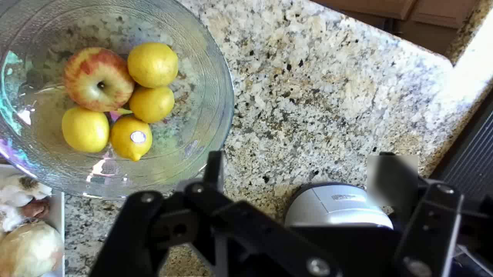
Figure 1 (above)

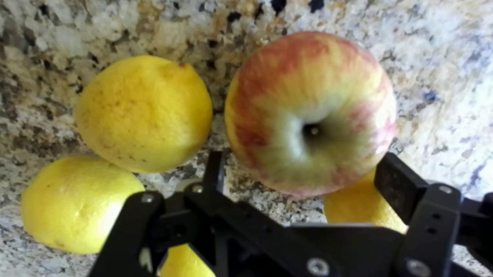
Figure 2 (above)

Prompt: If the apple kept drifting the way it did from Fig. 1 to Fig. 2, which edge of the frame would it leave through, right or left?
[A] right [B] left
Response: [A] right

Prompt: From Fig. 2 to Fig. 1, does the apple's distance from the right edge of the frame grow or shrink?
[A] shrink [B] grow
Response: [B] grow

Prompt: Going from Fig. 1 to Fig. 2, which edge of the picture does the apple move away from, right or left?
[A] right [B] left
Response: [B] left

